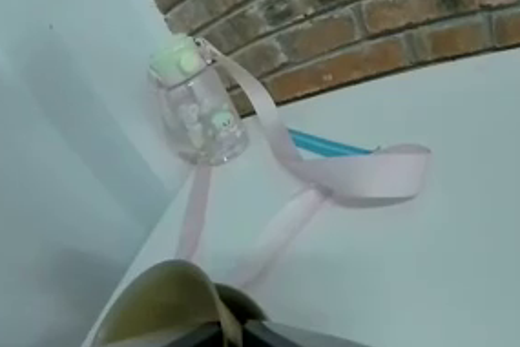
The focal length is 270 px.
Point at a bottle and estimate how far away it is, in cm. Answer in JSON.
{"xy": [203, 123], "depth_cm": 36.0}
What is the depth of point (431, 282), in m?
0.15
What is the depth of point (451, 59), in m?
0.32
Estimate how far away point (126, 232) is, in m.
0.51
